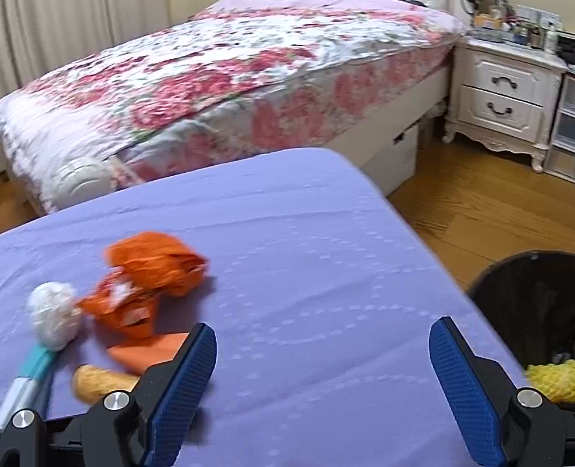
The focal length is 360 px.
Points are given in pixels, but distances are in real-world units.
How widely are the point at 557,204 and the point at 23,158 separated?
5.846 ft

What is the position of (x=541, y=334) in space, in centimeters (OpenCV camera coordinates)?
(29.0, 11.8, 32.3)

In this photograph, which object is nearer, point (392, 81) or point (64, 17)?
point (392, 81)

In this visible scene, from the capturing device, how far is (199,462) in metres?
0.14

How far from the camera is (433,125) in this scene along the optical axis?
1.61m

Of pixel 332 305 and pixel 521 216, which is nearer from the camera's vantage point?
pixel 332 305

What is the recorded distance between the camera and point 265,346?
0.19m

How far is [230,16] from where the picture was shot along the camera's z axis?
1820 millimetres

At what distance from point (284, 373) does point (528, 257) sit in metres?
0.28

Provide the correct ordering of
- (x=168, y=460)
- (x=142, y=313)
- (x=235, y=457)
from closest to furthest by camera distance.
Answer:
(x=168, y=460) → (x=235, y=457) → (x=142, y=313)

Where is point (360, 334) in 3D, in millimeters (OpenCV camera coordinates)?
(39, 55, 186)

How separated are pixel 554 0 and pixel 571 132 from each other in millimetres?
752

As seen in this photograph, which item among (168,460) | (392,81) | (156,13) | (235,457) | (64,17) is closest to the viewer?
(168,460)

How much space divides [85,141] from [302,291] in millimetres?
434

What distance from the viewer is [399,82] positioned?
3.460ft

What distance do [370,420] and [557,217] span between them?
1.44 metres

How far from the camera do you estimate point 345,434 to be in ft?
0.47

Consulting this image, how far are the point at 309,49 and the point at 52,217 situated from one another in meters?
0.69

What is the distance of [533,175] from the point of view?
1.37 m

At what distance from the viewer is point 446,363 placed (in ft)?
0.31

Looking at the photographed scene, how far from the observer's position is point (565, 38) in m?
1.10

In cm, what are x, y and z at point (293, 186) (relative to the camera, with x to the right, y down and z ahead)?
(0.5, -4.1, 30.9)

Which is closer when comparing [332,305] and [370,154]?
[332,305]
